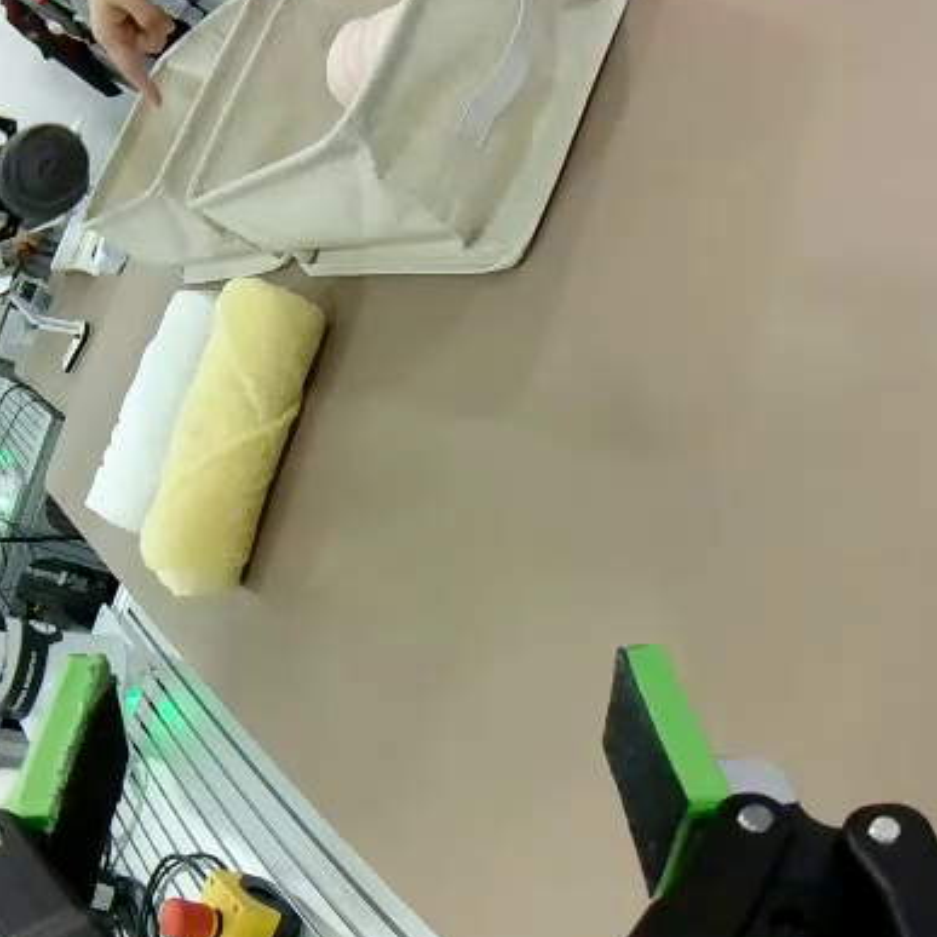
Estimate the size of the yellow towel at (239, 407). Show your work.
True size ≈ 22.1 cm
Edge pixels: (177, 594), (280, 289)
Apparent size = √((280 − 177)² + (594 − 289)²) = 322 px
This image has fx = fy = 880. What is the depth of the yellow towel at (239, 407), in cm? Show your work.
Distance from the camera = focal length × true size / apparent size = 880 × 22.1 / 322 = 60.4 cm
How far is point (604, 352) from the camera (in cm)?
40.6
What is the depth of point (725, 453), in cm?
33.4
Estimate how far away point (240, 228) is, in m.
0.603
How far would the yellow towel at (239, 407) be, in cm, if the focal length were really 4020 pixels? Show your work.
Distance from the camera = focal length × true size / apparent size = 4020 × 22.1 / 322 = 275.9 cm
